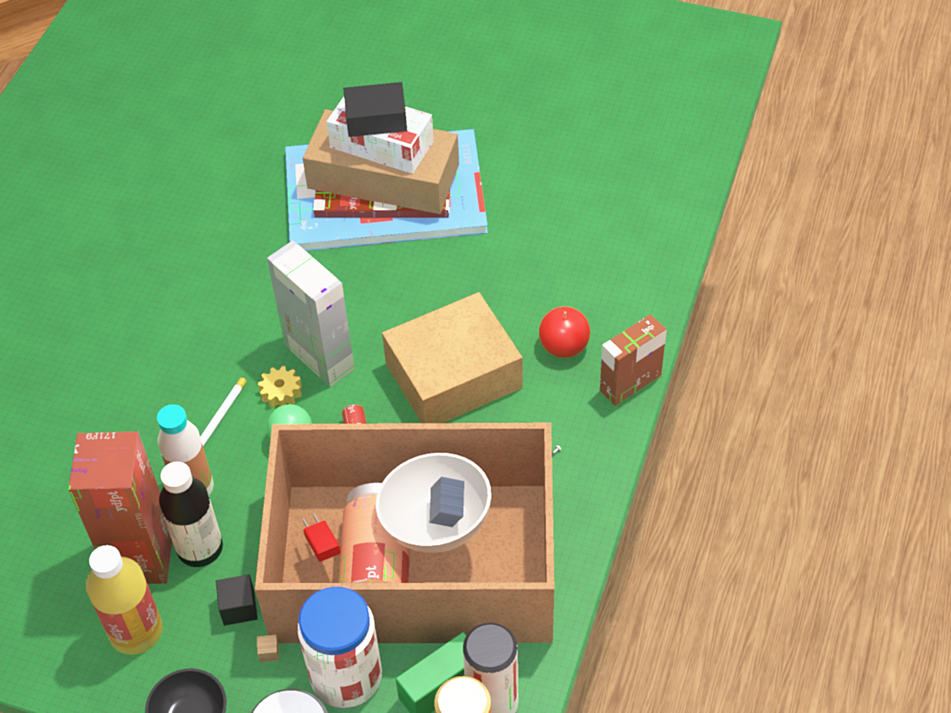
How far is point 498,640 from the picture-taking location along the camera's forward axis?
155.1 centimetres

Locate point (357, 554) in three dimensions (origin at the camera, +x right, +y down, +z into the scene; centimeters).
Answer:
(-12.4, 20.7, 168.1)

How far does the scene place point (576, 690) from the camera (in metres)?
2.40

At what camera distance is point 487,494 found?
1.68 metres

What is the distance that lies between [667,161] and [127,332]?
2.389 feet

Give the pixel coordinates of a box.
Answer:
[311,313]

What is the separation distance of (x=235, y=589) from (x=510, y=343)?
16.66 inches

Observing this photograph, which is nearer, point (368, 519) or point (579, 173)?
point (368, 519)

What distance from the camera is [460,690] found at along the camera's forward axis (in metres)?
1.52

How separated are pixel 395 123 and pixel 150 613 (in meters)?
0.66

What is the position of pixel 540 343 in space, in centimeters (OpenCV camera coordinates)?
(7.9, -1.6, 193.0)

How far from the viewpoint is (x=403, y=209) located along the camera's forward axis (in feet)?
6.64

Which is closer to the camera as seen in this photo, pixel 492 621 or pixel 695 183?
pixel 492 621

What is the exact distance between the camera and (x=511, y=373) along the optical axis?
1856 mm

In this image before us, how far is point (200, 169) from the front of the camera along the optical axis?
6.938 feet

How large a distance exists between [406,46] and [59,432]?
0.75m

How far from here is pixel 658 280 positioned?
1.98 metres

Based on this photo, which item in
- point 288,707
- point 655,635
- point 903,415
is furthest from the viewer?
point 903,415
